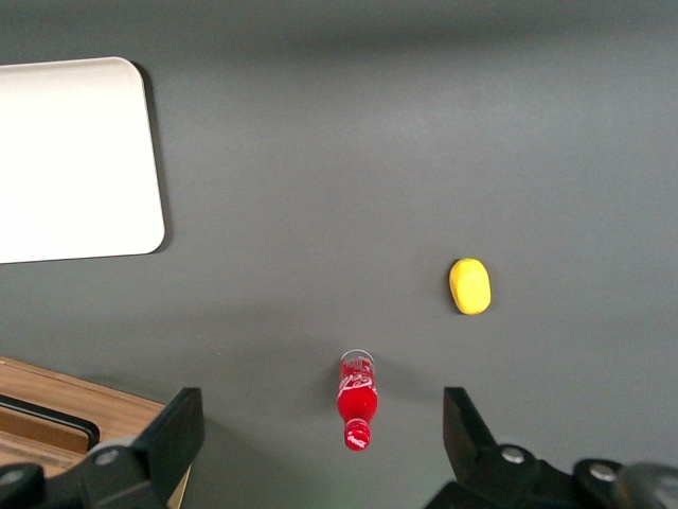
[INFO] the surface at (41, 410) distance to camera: 50 centimetres
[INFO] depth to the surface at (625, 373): 62 centimetres
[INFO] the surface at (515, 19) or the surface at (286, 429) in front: the surface at (515, 19)
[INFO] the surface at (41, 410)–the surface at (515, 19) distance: 79 centimetres
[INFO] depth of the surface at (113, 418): 56 centimetres
